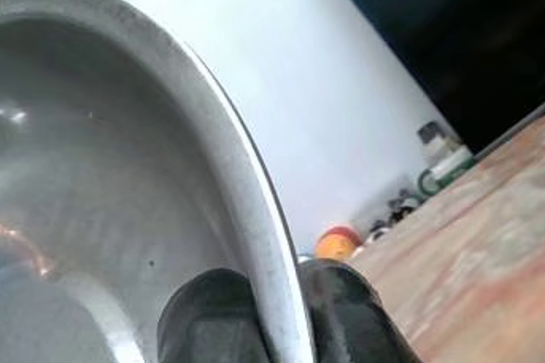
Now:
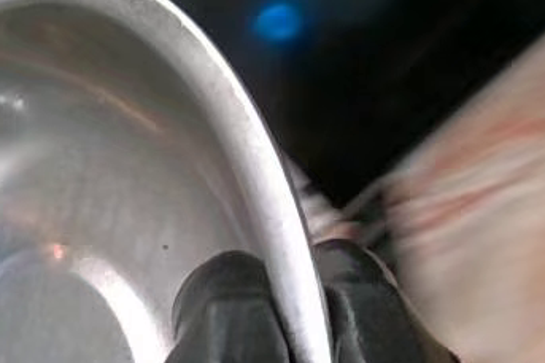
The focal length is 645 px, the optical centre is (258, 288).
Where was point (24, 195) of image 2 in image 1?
moved
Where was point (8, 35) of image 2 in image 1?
moved
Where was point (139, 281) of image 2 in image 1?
moved
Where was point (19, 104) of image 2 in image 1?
moved
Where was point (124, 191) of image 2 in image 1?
moved
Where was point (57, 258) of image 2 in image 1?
moved
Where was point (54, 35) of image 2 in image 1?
moved
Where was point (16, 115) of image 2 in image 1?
moved
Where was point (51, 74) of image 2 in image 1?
moved
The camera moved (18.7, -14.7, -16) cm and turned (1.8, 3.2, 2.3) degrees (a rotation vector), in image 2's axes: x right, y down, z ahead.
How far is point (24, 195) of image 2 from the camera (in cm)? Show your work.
Same point in image 1: it moved, so can't triangulate
Depth by eye ~ 16.1 cm
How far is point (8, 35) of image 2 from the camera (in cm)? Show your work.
Same point in image 1: it moved, so can't triangulate
Depth by eye ~ 13.5 cm
